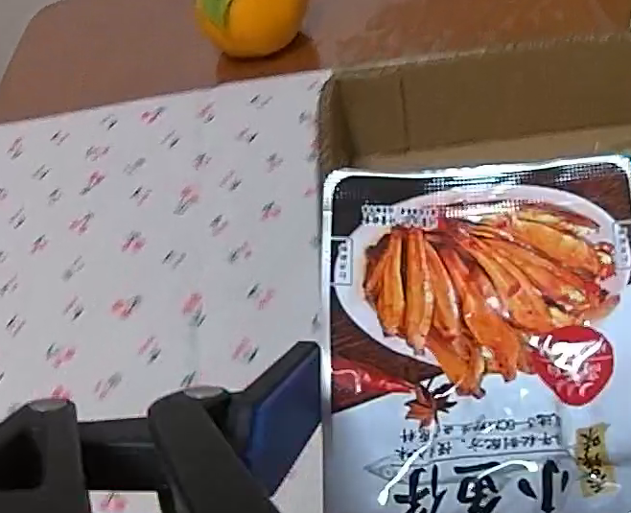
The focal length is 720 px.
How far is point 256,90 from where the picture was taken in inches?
18.44

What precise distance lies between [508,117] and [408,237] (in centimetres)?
25.4

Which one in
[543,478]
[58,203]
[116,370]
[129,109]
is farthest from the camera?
[129,109]

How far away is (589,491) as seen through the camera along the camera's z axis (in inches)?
4.91

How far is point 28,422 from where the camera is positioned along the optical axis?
0.10 meters

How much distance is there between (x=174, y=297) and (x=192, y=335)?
27 mm

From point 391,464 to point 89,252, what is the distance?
1.018 feet

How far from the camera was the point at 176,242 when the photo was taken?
0.40 meters

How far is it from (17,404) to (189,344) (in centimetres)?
10.3

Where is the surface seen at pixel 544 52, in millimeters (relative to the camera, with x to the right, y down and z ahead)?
(118, -107, 349)

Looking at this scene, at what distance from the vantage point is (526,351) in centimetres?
13.8

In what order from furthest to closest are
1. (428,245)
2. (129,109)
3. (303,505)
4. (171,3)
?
(171,3) > (129,109) > (303,505) > (428,245)

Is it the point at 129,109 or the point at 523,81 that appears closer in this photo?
the point at 523,81

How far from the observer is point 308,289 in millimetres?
365

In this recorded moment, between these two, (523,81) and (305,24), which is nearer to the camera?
(523,81)

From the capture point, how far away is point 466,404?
0.451 feet

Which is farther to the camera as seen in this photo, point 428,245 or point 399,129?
point 399,129

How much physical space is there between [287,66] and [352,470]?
0.39m

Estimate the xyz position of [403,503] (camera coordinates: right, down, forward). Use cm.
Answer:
(1.5, 4.9, 13.4)

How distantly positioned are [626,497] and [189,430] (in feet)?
0.27

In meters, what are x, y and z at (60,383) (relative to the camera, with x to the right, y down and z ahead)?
(-0.136, 0.067, 0.357)

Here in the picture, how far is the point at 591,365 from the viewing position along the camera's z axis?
13.3 centimetres

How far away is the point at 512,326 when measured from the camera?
14.0 cm
